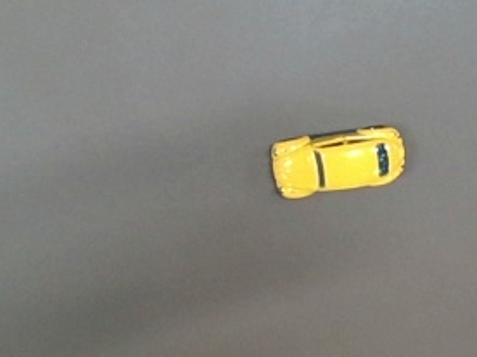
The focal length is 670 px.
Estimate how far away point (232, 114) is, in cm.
54.7
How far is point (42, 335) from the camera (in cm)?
57.8
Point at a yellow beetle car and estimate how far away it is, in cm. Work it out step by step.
Position in the image: (355, 159)
Edges: (274, 171), (404, 151)
Span in pixels = √((404 - 274)² + (171 - 151)²) = 132 px
Actual span ≈ 10.6 cm
Distance from the camera = focal length × actual span / span in pixels = 670 × 10.6 / 132 = 53.8 cm
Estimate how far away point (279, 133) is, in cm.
55.2
